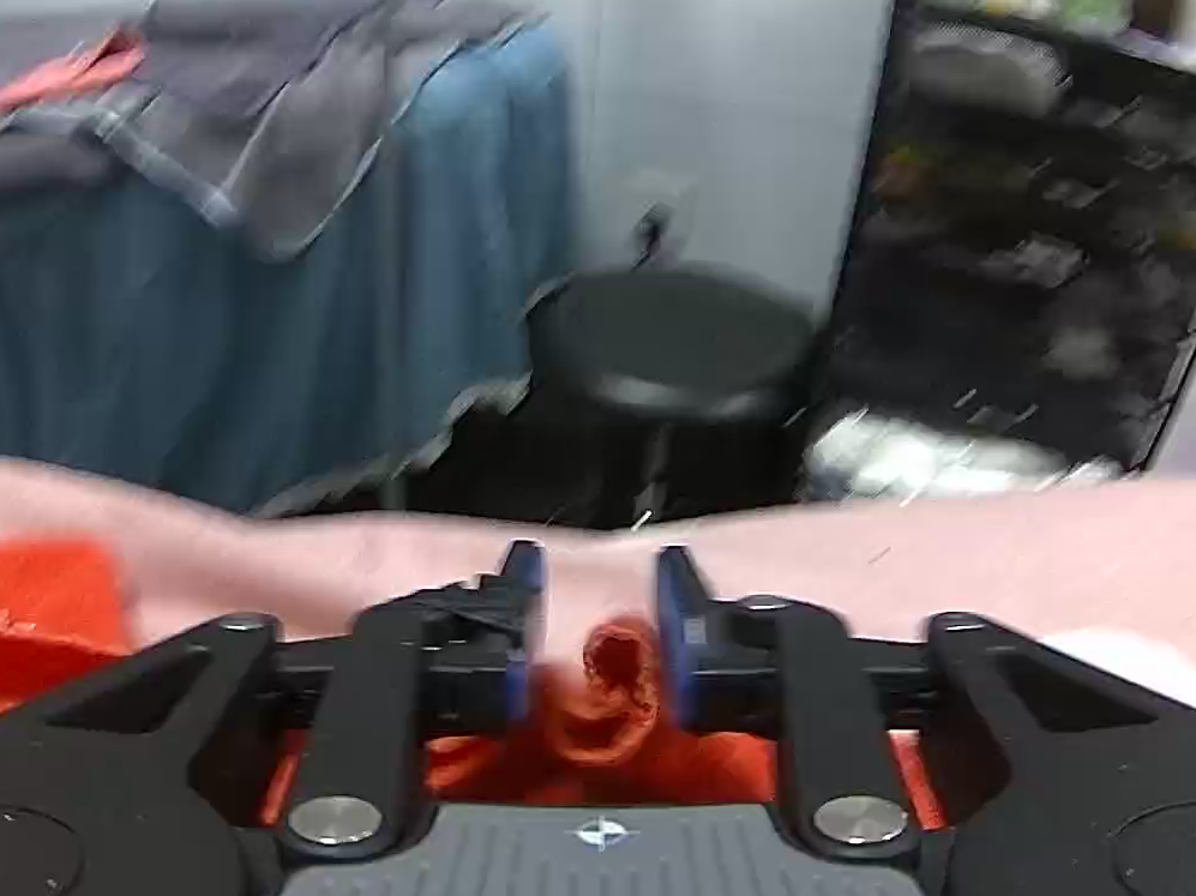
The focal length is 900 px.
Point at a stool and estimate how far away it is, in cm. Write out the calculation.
Position in the image: (659, 352)
Edge pixels: (578, 403), (806, 374)
Span in pixels = sqrt((806 - 578)^2 + (403 - 374)^2) = 230 px
Actual span: about 21.8 cm
Distance = focal length * actual span / span in pixels = 900 * 21.8 / 230 = 85.3 cm
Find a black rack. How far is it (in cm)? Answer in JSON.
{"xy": [1038, 259], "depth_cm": 76.2}
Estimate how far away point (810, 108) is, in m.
1.21
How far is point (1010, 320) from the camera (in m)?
0.79
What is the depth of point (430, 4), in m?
0.88
